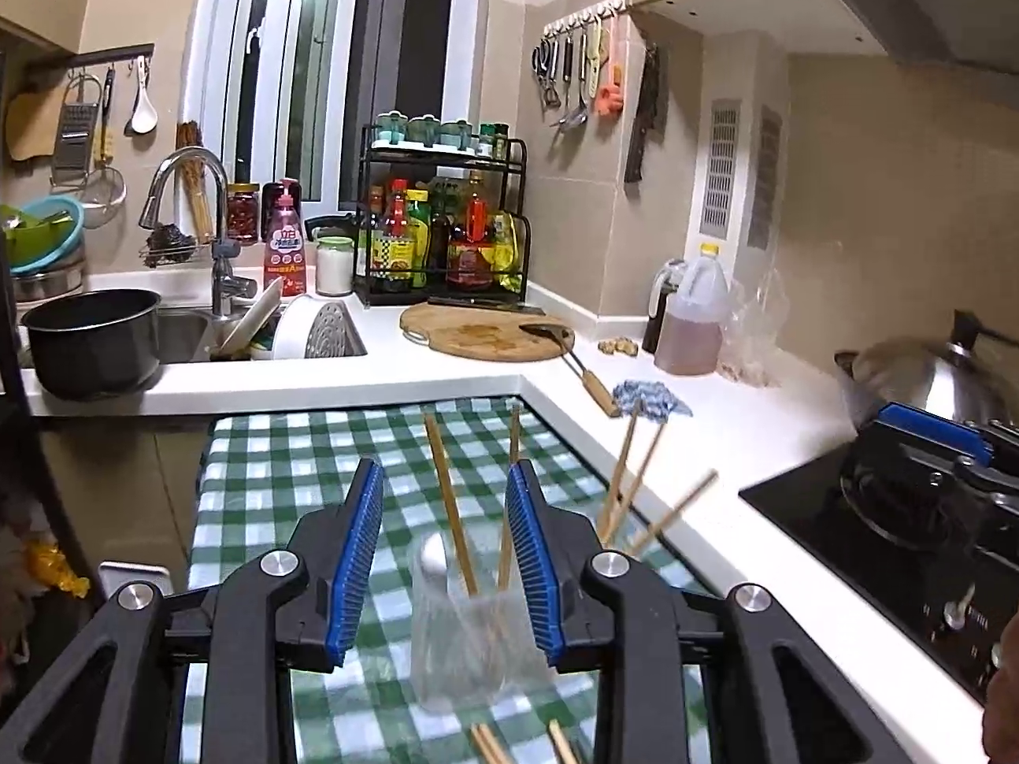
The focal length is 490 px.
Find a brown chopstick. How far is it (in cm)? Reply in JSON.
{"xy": [500, 763], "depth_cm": 24.0}
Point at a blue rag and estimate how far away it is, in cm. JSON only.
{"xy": [653, 397], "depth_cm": 66.3}
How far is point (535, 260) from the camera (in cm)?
116.4
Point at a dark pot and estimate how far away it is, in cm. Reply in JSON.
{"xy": [93, 344], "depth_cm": 49.6}
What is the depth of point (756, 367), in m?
0.808
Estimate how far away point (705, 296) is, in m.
0.794
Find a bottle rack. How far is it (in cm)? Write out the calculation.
Location: (413, 159)
Endpoints: (358, 215), (529, 224)
Size in the image = √((529 - 358)² + (224 - 215)²) = 171 px
Real size ≈ 41.3 cm
Distance from the camera = focal length × real size / size in the image = 490 × 41.3 / 171 = 118.3 cm
